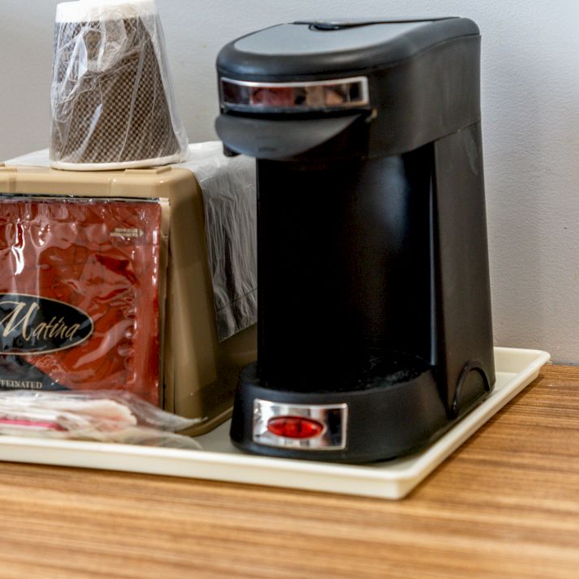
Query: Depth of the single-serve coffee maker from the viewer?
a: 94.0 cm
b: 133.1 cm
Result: a
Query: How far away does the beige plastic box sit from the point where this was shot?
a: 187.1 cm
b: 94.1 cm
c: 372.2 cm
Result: b
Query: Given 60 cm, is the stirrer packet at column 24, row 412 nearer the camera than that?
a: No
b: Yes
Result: a
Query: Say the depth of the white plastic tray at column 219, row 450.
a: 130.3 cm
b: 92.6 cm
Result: b
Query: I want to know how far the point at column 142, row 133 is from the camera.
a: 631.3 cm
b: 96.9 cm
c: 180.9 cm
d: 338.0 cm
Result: b
